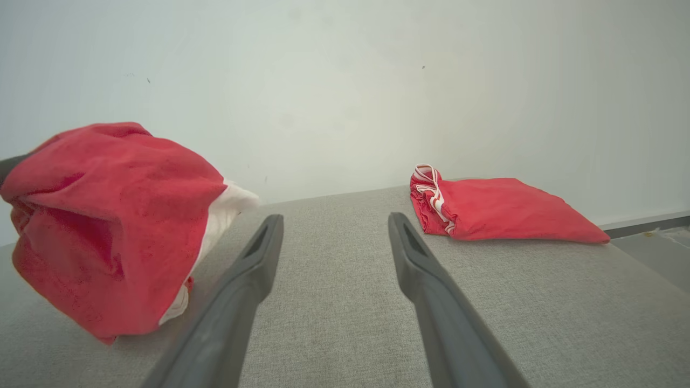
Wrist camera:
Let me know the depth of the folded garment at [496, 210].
Looking through the camera, the folded garment at [496, 210] is about 0.306 meters away.

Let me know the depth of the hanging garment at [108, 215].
Looking through the camera, the hanging garment at [108, 215] is about 0.156 meters away.

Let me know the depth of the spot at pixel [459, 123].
Looking through the camera, the spot at pixel [459, 123] is about 0.603 meters away.

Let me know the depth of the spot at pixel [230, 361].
Looking through the camera, the spot at pixel [230, 361] is about 0.062 meters away.

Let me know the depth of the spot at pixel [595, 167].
Looking through the camera, the spot at pixel [595, 167] is about 0.662 meters away.

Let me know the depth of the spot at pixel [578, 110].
Looking through the camera, the spot at pixel [578, 110] is about 0.601 meters away.

